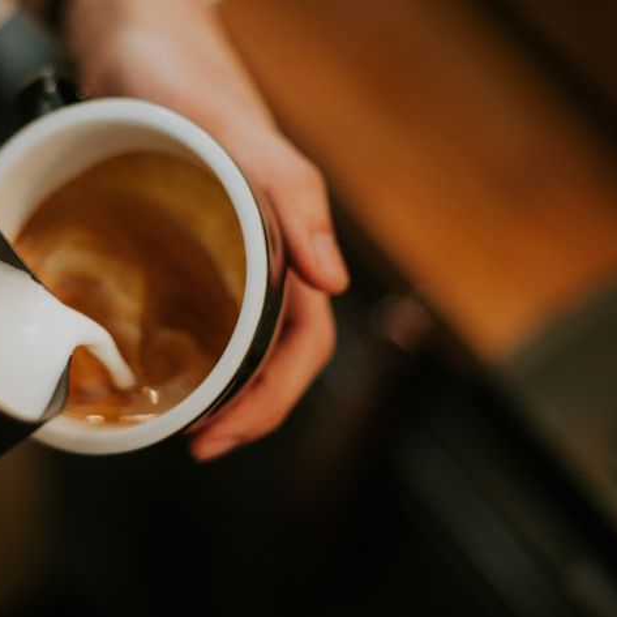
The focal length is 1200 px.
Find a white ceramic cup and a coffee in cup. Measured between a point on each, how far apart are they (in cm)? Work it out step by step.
White ceramic cup: pixel (95, 145), depth ~ 31.7 cm
Coffee in cup: pixel (140, 275), depth ~ 34.7 cm
Difference in the image plane ~ 3.6 cm
Depth difference = 34.7 - 31.7 = 3.0 cm
Straight-line distance = sqrt(difference in the image plane**2 + depth difference**2) = sqrt(3.6**2 + 3.0**2) = 4.7 cm
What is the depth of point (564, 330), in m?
0.41
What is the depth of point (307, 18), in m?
0.46
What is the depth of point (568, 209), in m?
0.42
